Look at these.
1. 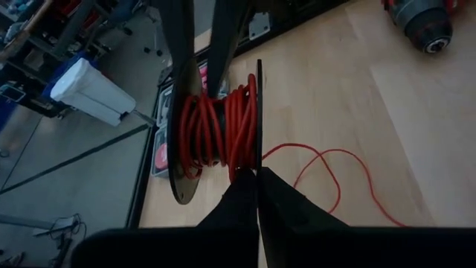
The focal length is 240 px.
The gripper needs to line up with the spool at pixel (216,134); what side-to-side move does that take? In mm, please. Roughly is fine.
left by 21 millimeters
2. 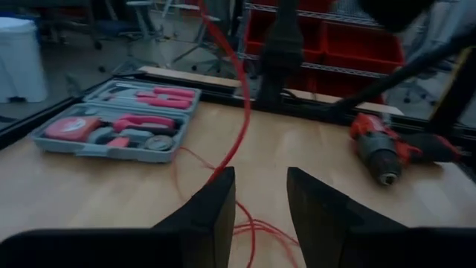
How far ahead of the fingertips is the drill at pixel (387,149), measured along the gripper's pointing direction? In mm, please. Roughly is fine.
243 millimeters
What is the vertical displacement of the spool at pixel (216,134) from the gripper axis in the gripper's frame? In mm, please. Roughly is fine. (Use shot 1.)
up by 18 millimeters
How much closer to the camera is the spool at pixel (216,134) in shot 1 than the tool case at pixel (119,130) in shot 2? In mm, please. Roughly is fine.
272 millimeters
